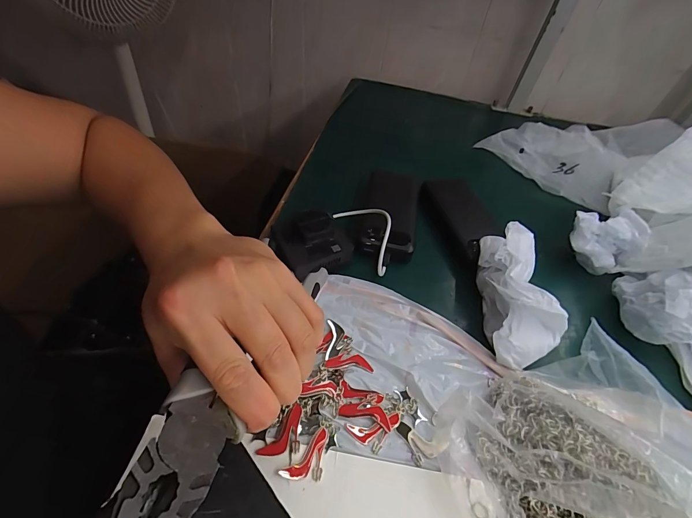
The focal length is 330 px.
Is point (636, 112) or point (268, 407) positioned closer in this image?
point (268, 407)

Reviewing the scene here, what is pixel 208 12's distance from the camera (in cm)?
88.3

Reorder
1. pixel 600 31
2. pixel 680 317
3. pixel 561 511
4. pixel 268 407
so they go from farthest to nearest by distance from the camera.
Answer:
pixel 600 31
pixel 680 317
pixel 561 511
pixel 268 407

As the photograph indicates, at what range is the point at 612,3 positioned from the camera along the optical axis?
624 millimetres

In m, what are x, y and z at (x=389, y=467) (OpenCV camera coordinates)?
(0.035, 0.169, 0.268)

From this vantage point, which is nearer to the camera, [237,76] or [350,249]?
[350,249]

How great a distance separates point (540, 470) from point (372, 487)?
13.2 cm

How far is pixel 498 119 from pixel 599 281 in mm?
475

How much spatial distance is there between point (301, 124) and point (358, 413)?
0.89 m

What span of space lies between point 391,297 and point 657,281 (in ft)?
0.93

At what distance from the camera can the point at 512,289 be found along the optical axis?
12.46 inches

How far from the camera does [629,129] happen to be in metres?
0.65

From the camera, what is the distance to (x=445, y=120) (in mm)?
808

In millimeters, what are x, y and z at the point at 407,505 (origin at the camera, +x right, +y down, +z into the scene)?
(47, 188, 253)

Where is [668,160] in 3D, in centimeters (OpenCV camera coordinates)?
(41.5, -12.7, 42.8)

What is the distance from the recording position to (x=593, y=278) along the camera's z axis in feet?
1.42

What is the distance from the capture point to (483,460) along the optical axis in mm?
271

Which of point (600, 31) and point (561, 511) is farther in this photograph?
point (600, 31)

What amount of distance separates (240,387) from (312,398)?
0.529 ft

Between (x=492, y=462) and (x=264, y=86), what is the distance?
0.99m

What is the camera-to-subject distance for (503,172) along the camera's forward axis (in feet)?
1.88

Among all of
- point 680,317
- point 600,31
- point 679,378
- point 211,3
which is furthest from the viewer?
point 211,3

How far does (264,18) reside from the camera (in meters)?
0.80
